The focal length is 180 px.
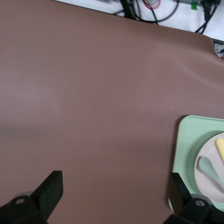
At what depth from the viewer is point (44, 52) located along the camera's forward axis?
1.408 feet

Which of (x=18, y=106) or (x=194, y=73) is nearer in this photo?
(x=18, y=106)

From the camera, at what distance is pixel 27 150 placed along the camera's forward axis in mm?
433

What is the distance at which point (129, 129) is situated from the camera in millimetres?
453

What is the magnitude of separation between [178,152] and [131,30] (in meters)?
0.335

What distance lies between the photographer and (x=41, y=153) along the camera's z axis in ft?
1.430

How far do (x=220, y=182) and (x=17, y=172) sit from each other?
0.515 meters

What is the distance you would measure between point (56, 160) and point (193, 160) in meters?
0.351

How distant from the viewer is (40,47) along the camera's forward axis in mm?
428

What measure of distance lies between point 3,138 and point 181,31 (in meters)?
0.504

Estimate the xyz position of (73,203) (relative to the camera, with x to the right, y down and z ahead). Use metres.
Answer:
(-0.093, 0.224, 0.446)

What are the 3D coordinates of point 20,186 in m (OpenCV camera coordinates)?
(-0.212, 0.173, 0.434)

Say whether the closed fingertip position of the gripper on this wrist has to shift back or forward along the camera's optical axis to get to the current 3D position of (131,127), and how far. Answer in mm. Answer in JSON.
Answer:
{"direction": "forward", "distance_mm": 290}

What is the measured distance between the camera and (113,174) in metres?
0.453

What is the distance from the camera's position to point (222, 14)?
46.8 centimetres

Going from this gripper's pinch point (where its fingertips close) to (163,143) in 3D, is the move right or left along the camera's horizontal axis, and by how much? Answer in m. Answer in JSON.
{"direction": "right", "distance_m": 0.130}

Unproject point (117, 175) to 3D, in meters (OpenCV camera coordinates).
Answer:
(0.014, 0.161, 0.454)

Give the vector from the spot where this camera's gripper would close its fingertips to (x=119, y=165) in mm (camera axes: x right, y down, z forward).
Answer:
(16, 69, 290)

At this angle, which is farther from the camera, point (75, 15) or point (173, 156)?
point (173, 156)

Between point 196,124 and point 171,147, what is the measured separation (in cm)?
9.2

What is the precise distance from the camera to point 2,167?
42.9 cm

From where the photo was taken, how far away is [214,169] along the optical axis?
0.464 metres

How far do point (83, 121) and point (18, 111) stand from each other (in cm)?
14.6

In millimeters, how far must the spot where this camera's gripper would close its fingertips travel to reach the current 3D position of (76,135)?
292

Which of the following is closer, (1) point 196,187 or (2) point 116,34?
(2) point 116,34
